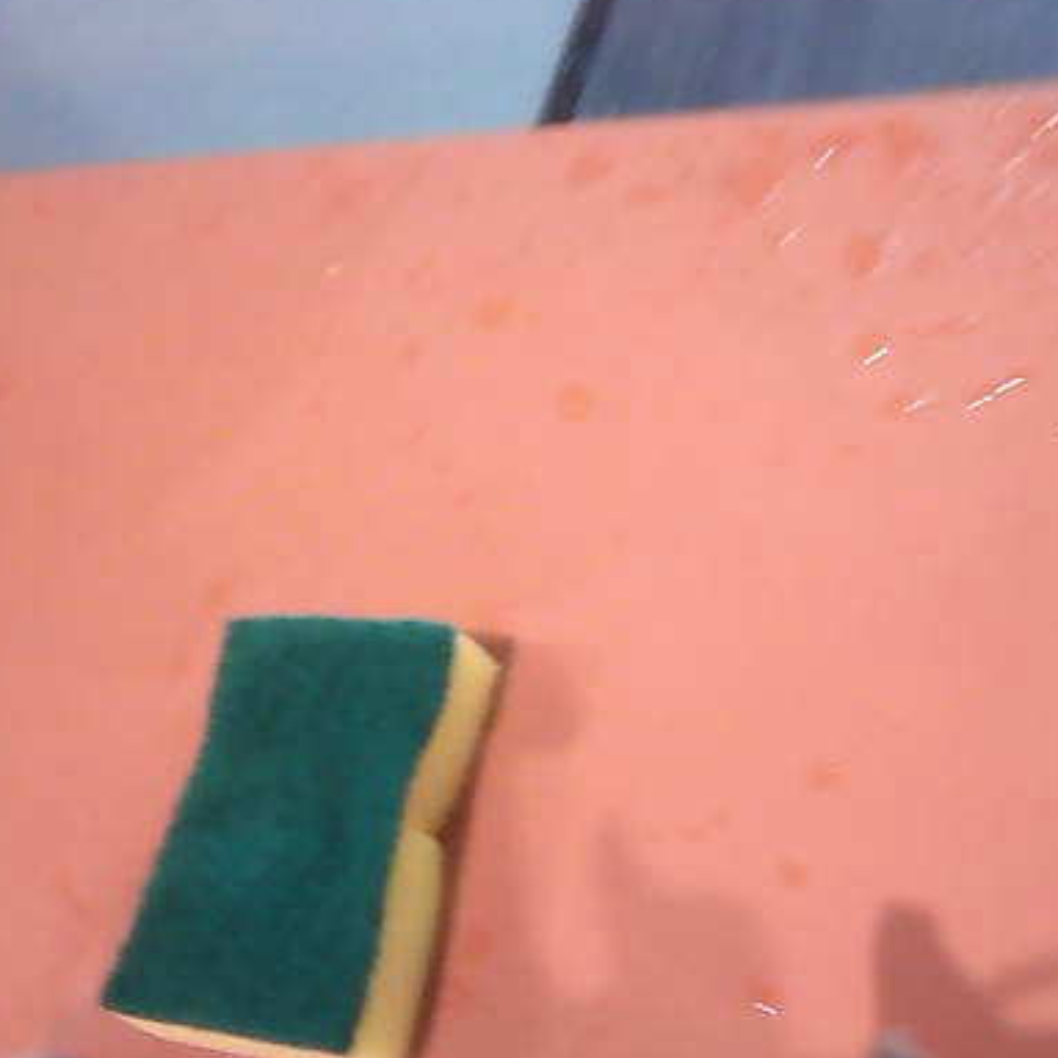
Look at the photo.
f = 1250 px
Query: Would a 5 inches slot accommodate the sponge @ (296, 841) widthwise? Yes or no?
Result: yes
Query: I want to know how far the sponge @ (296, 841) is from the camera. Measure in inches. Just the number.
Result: 11.8
